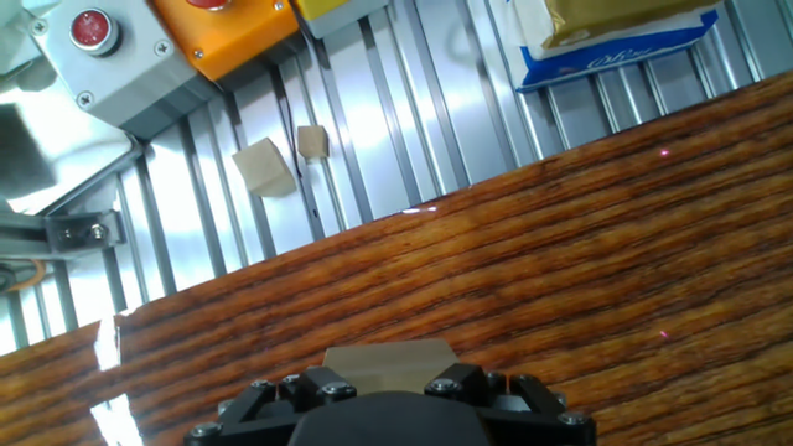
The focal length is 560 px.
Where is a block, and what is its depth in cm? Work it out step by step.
Pixel: (260, 161)
Edge pixels: (251, 145), (277, 196)
Size in the image = √((277 - 251)² + (196 - 145)²) = 57 px
Physical size ≈ 4.3 cm
Distance = focal length × physical size / size in the image = 560 × 4.3 / 57 = 42.2 cm
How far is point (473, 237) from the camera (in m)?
0.427
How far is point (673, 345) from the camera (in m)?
0.414
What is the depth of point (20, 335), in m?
0.431
